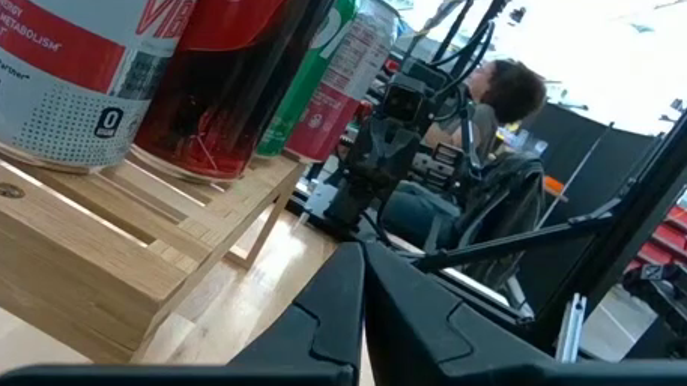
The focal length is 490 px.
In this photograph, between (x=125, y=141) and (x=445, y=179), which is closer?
(x=125, y=141)

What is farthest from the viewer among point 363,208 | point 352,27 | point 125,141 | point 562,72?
point 562,72

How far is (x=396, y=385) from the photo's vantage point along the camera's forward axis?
0.079 m

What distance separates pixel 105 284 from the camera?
13.3cm

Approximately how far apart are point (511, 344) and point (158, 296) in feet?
0.336

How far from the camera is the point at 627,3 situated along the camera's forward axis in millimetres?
4529

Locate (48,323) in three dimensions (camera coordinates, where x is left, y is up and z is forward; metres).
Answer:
(0.087, -0.039, 0.140)

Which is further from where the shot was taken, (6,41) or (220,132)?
(220,132)

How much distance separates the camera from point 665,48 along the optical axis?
4.505 metres

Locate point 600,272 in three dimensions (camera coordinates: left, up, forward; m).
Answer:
(-0.385, -0.119, 0.750)

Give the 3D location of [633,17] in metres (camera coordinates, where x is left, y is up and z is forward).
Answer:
(-2.681, 1.631, 4.564)

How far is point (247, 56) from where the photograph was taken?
184 millimetres

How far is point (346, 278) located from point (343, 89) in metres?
0.259

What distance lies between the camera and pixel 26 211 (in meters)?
0.133

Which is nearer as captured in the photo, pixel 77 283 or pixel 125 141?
pixel 77 283

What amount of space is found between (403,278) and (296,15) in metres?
0.136

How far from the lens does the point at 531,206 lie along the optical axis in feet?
6.742

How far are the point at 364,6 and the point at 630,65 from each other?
5254mm

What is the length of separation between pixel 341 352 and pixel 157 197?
13.7cm

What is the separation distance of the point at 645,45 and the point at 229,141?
17.677 feet

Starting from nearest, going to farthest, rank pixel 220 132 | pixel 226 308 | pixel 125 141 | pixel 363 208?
pixel 125 141
pixel 220 132
pixel 226 308
pixel 363 208

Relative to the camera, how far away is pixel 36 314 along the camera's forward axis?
139 millimetres

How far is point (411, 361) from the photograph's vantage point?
0.229 ft
